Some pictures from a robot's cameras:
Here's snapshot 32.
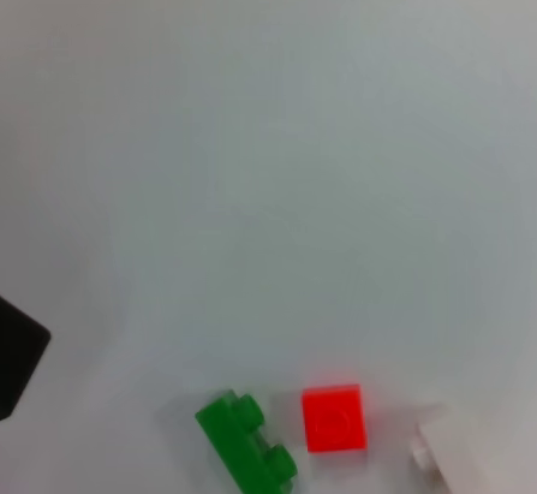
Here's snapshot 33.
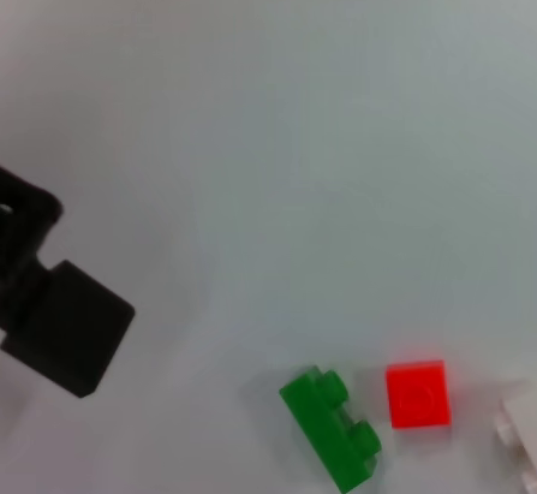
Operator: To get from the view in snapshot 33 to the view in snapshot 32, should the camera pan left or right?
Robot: right
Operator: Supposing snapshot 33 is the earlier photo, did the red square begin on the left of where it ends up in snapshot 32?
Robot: no
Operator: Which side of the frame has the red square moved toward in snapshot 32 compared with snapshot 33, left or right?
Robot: left
